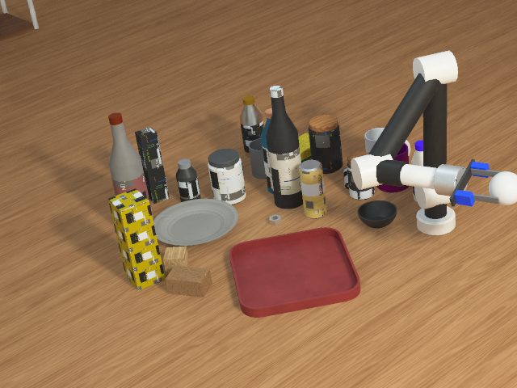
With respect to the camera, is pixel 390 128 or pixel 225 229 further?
pixel 225 229

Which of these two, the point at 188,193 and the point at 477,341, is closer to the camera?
the point at 477,341

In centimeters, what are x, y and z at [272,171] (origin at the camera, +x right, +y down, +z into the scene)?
(3.4, -5.3, 232.6)

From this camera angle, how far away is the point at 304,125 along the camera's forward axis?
273.8 centimetres

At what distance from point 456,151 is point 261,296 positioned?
2.437ft

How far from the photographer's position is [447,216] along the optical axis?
2179mm

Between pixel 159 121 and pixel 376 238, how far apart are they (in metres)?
0.931

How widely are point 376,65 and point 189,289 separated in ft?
4.059

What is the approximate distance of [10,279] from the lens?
7.350 ft

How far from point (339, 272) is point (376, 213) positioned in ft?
0.778

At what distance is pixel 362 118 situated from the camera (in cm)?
273.4

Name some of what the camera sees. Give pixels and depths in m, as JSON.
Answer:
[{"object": "bottle", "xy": [187, 181], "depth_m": 2.405}, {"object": "ball", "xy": [504, 187], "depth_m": 1.769}]

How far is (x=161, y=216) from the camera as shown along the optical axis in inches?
93.26

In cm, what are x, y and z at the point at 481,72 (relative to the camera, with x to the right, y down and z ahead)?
(66.1, -36.0, 290.1)

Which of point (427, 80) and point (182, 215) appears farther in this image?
point (182, 215)

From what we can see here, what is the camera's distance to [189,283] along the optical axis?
6.814 ft

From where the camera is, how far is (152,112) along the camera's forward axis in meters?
2.940

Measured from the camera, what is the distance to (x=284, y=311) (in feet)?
6.566
